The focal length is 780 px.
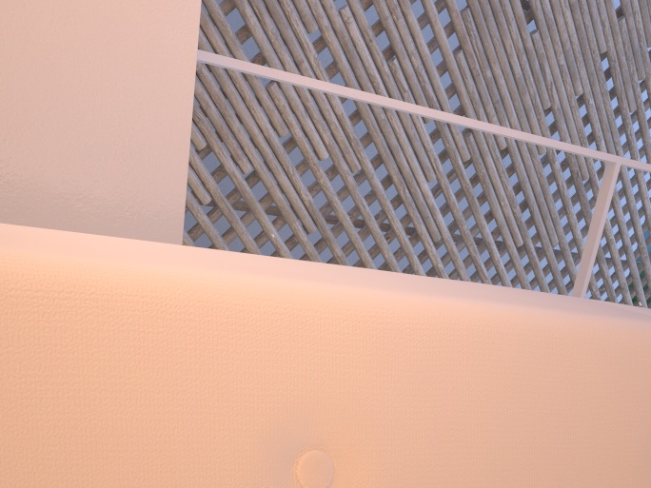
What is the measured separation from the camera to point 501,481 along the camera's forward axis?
386 mm

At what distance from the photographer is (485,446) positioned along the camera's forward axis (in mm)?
386

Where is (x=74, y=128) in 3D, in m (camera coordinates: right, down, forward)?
(-0.19, -0.08, 0.66)

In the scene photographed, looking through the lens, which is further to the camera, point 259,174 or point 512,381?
point 259,174

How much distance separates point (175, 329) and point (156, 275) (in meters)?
0.02

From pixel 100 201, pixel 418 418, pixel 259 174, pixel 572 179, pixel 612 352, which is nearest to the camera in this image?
pixel 418 418

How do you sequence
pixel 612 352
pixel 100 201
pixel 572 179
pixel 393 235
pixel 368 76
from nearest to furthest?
1. pixel 612 352
2. pixel 100 201
3. pixel 368 76
4. pixel 393 235
5. pixel 572 179

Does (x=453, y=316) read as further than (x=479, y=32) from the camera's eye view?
No

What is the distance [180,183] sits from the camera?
706mm

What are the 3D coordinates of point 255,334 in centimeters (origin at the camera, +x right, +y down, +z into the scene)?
(-3, 4, 34)

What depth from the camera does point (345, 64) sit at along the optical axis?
2.65 m

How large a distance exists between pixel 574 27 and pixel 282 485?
3065mm

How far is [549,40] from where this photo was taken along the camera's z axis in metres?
3.08

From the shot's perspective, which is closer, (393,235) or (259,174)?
(259,174)

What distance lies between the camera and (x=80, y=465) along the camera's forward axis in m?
0.29

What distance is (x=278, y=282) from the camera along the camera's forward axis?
14.2 inches

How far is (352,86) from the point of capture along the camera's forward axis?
267 centimetres

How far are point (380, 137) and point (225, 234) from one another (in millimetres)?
594

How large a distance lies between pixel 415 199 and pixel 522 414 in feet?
8.18

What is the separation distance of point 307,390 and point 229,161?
2.17m

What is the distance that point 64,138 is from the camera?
662mm

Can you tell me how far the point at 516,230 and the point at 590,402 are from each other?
279cm

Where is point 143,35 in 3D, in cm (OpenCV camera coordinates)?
(-14, -15, 68)
